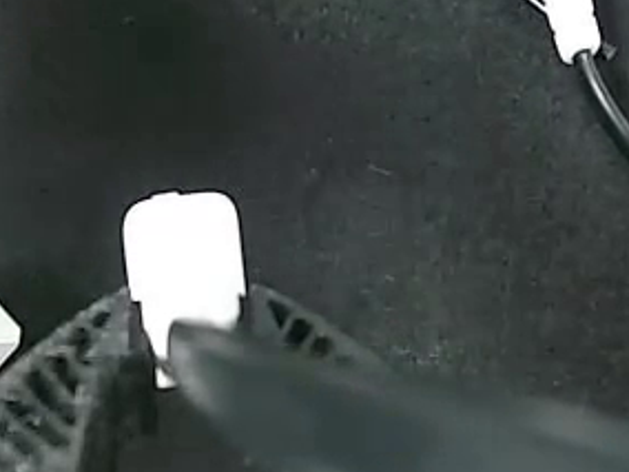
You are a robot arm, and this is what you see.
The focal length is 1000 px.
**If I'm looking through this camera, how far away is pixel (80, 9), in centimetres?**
From where the picture was taken, pixel (80, 9) is about 23 centimetres away.

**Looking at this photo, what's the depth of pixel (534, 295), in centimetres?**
Relative to the camera, pixel (534, 295) sits at a depth of 20 centimetres.

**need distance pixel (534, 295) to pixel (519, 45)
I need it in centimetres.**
The vector from pixel (534, 295) to pixel (519, 45) has a length of 5 centimetres.

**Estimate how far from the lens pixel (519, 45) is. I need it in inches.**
Looking through the camera, pixel (519, 45) is about 8 inches away.

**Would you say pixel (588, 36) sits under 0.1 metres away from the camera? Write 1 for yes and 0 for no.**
0

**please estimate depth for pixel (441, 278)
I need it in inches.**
The camera is separated from pixel (441, 278) by 8 inches.

